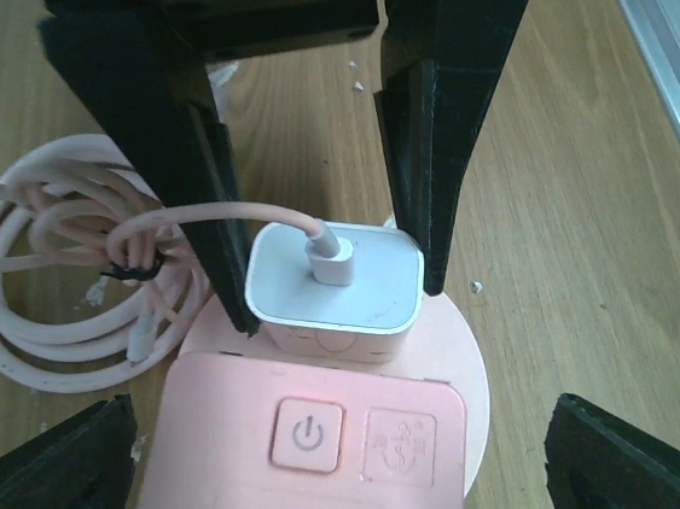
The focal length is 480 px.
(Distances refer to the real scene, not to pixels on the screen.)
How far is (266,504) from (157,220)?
0.188 feet

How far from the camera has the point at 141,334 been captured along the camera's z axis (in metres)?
0.160

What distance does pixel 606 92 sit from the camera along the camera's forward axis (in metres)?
0.225

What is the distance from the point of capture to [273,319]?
4.37 inches

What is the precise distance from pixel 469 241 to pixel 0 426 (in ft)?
0.636

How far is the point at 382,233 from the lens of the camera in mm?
118

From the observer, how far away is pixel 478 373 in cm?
14.7

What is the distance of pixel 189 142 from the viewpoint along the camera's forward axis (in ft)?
0.313

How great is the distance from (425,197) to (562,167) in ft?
0.426

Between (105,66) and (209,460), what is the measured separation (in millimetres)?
74

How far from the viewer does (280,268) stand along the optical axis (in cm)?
11.5

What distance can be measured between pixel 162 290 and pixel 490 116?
162 mm

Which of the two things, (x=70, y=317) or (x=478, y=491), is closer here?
(x=478, y=491)

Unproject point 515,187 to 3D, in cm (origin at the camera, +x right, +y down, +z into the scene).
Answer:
(7.6, -2.9, 20.6)

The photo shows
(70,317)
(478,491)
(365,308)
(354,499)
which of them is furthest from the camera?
(70,317)

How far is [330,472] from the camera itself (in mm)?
84

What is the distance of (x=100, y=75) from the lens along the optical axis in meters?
0.087

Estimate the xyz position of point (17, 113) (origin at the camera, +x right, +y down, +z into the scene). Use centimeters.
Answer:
(-15.6, -6.8, 22.6)

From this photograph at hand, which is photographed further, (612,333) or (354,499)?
(612,333)

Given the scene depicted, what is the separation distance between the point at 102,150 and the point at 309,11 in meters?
0.131

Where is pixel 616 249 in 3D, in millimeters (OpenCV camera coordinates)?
(114, -2, 195)

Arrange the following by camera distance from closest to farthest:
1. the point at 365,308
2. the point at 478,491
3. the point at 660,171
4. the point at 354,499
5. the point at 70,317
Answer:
the point at 354,499
the point at 365,308
the point at 478,491
the point at 70,317
the point at 660,171

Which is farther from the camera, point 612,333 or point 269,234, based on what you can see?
point 612,333
